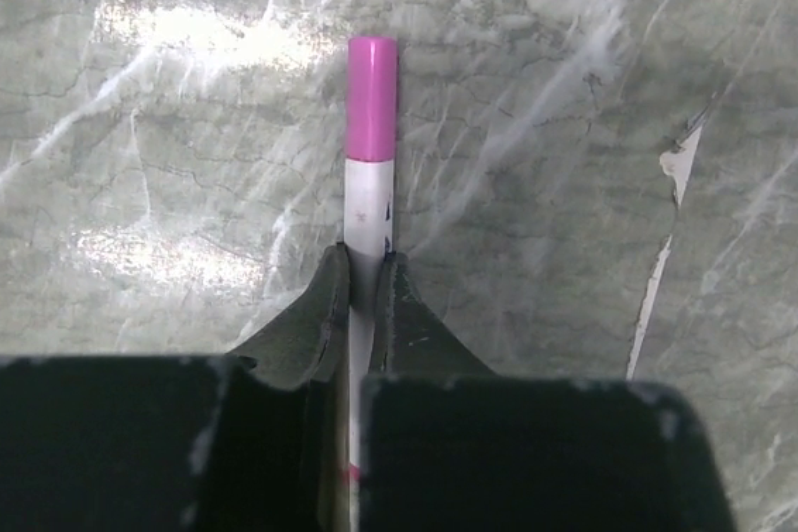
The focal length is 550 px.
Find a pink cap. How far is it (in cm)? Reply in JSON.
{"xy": [372, 54], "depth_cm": 13.3}
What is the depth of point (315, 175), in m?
0.148
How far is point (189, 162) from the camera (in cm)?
14.6
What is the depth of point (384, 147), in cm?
13.9
